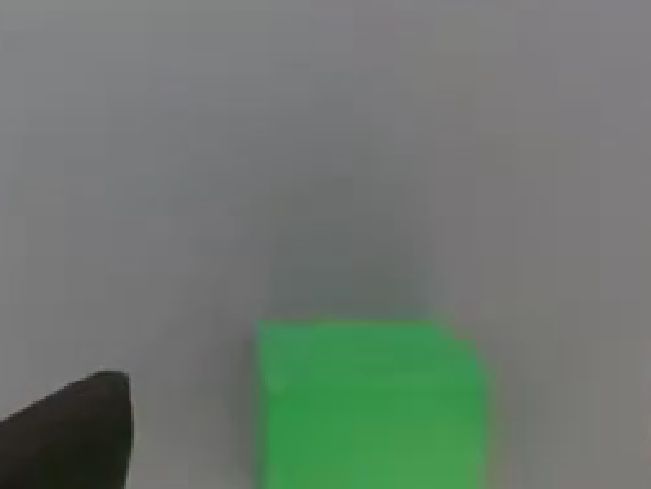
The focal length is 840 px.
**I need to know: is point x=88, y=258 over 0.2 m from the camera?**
Nope.

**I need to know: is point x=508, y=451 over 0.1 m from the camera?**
Yep.

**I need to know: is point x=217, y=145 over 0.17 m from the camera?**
Nope.

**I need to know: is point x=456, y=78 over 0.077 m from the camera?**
Yep.

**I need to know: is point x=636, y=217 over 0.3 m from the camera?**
Nope.

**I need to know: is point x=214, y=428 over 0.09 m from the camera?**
Yep.

